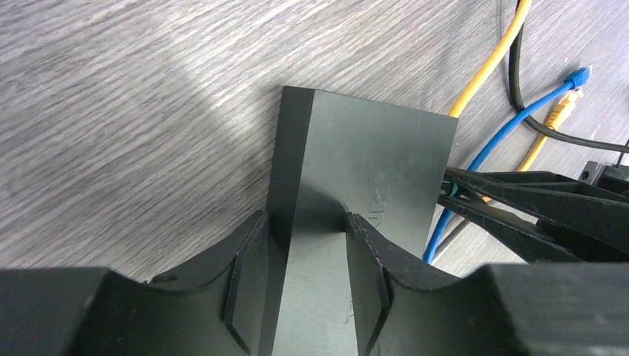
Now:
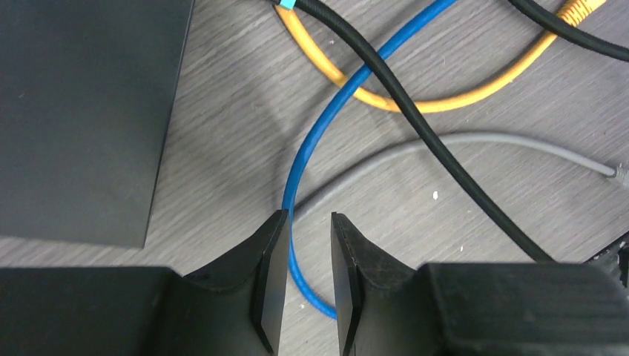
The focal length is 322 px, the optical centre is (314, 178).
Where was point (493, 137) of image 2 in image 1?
hidden
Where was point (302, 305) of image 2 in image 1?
hidden
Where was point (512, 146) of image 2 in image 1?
hidden
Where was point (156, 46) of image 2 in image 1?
[428, 165]
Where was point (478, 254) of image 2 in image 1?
hidden
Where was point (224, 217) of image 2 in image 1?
hidden
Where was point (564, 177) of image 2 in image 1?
hidden
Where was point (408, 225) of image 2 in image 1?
[475, 257]
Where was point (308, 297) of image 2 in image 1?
hidden
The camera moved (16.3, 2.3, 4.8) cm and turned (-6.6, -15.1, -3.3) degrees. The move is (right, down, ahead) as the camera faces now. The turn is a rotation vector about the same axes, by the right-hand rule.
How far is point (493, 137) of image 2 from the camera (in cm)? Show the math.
Match in image 1: hidden, so can't triangulate
Estimated depth ≈ 20.1 cm
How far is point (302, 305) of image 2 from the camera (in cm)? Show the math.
Match in image 1: hidden, so can't triangulate
Estimated depth ≈ 21.3 cm
